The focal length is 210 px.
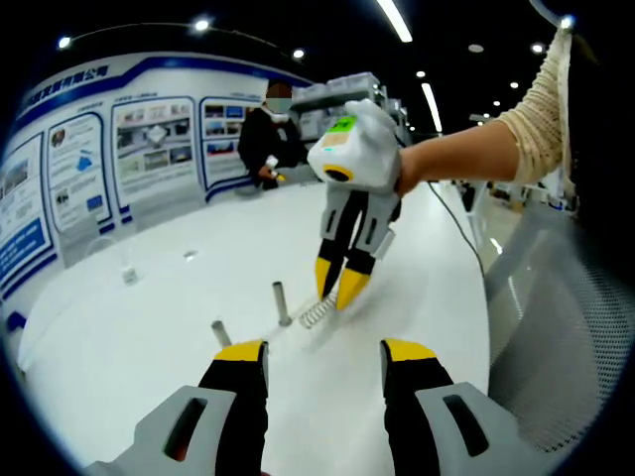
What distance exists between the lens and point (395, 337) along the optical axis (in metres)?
0.209

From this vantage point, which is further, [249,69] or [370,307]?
[249,69]

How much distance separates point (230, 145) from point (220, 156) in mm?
194

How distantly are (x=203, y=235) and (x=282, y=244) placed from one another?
0.293m

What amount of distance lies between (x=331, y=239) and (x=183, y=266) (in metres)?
0.360

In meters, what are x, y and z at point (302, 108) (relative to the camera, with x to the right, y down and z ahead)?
(-0.286, -2.051, 2.719)

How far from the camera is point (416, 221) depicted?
1.923 ft

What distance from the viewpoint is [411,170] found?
8.21 inches

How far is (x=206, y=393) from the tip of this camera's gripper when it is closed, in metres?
0.077

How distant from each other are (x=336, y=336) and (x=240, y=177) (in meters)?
2.574

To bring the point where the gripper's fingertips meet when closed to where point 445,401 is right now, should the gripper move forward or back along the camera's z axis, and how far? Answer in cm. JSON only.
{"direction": "back", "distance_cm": 6.8}

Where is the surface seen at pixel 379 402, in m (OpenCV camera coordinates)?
(0.051, 0.137, 0.139)

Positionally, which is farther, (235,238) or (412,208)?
(412,208)

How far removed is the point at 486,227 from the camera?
2439 mm

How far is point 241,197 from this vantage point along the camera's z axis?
1.061 metres

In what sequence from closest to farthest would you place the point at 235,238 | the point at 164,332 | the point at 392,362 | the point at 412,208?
1. the point at 392,362
2. the point at 164,332
3. the point at 235,238
4. the point at 412,208

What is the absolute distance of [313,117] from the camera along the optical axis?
2.637 meters

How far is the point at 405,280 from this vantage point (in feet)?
1.028

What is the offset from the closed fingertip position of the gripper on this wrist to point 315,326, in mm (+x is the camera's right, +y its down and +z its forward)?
(-11, 40, 121)

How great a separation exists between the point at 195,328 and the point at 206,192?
2.254 metres

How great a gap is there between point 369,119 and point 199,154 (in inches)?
93.01

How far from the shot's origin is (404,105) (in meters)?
3.670

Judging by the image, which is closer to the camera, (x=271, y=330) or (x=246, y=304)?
(x=271, y=330)

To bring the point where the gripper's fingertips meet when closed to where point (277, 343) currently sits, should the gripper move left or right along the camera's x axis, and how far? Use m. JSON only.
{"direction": "left", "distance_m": 0.052}

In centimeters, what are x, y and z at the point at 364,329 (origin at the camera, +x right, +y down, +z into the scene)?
(5.1, 10.0, 22.7)

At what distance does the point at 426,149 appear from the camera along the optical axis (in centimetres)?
21.5

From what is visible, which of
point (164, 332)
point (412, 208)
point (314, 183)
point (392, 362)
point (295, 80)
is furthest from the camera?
point (295, 80)
